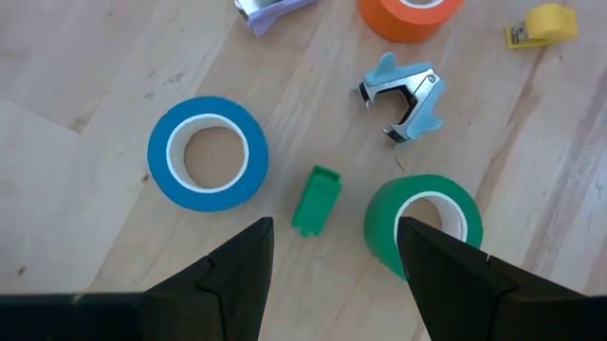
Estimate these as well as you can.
Operator: To push the blue tape roll at x=208, y=152 closer to the pale blue staple remover, which way in the camera image should the gripper shove it, right or left?
Robot: right
Operator: If the wrist camera were rolled a half turn about its viewing axis before the shot, which side of the blue tape roll at x=208, y=152 would the pale blue staple remover appear on, left or right?
Robot: left
Operator: In photo terms, if a rope tied to the orange tape roll at x=409, y=14 is pulled rightwards, does the orange tape roll at x=409, y=14 move away from the centre or toward the centre?
Robot: away from the centre
